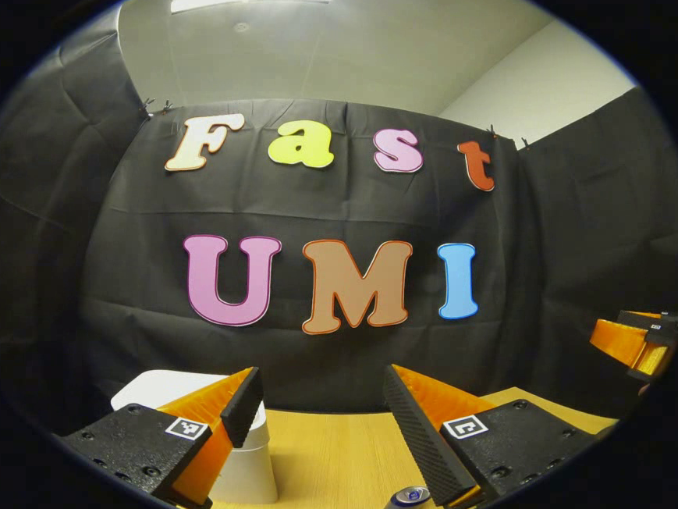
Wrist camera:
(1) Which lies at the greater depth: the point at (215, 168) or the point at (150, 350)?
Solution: the point at (215, 168)
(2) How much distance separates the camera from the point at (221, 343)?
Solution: 62.5 cm
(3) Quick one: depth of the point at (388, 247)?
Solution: 71.2 cm
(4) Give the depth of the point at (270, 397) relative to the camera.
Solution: 63.0 cm
